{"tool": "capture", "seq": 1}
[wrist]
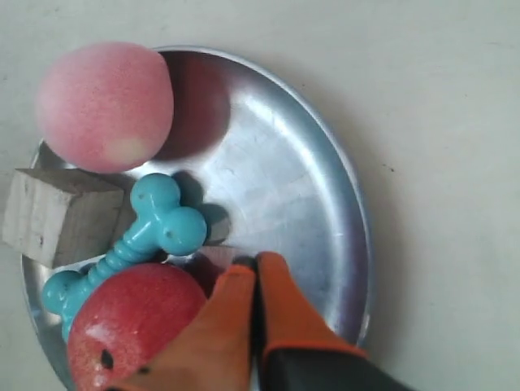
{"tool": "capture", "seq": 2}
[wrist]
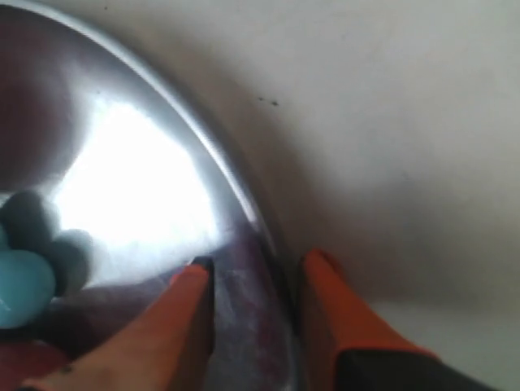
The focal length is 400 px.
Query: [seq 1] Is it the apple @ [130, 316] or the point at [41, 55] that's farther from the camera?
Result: I'd go with the point at [41, 55].
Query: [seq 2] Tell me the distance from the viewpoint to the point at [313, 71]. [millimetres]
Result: Roughly 126 mm.
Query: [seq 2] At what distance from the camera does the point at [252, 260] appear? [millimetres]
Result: The camera is 134 mm from the point at [252, 260].
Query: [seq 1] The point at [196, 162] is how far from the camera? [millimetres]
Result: Approximately 265 mm.
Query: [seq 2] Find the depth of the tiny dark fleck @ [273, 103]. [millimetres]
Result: The tiny dark fleck @ [273, 103] sits about 133 mm away.
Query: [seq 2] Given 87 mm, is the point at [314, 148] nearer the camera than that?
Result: No.
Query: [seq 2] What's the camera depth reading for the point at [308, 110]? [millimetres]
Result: The depth is 129 mm.
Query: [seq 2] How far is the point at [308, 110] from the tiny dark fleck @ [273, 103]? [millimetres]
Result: That's roughly 12 mm.
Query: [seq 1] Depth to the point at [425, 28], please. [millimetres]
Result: Somewhere near 217 mm.
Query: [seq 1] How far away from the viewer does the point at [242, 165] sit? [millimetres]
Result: The depth is 251 mm.
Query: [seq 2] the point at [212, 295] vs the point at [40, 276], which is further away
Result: That would be the point at [40, 276].
